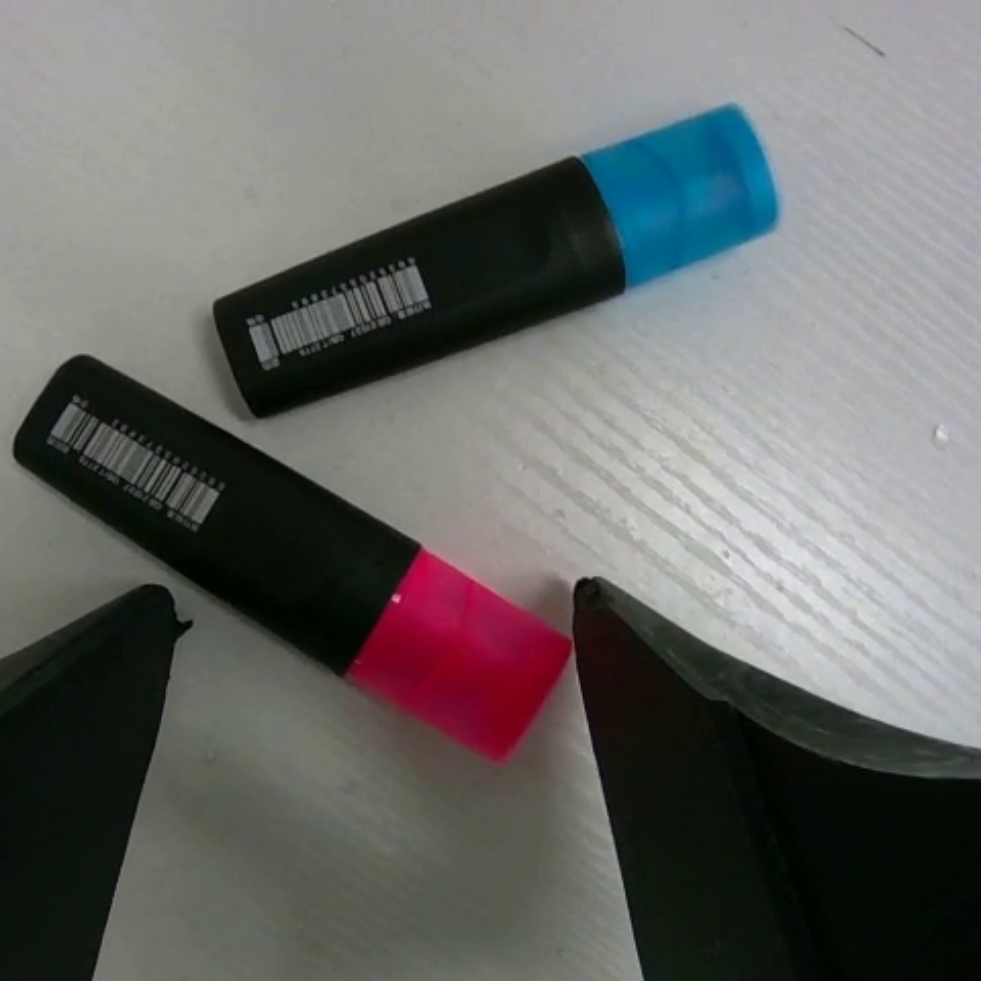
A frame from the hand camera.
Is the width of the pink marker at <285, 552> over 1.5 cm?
yes
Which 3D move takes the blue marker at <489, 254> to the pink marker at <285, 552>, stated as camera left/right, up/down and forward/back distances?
3.5 cm left, 5.2 cm down, 0.2 cm back
